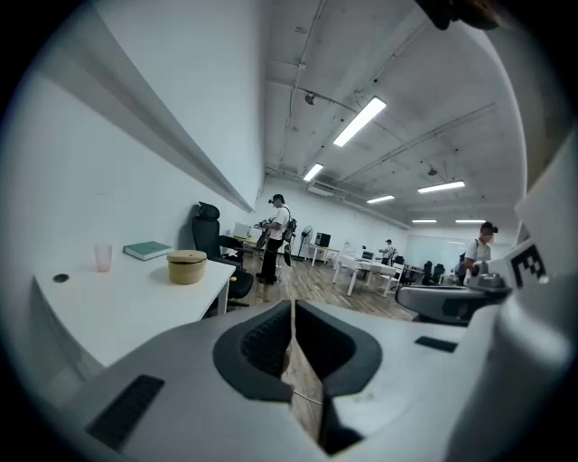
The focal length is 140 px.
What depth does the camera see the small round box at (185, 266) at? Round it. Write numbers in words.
forty-seven centimetres

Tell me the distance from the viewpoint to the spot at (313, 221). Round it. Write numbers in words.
five hundred seventy-six centimetres

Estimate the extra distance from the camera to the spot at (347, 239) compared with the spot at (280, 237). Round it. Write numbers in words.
three hundred forty centimetres

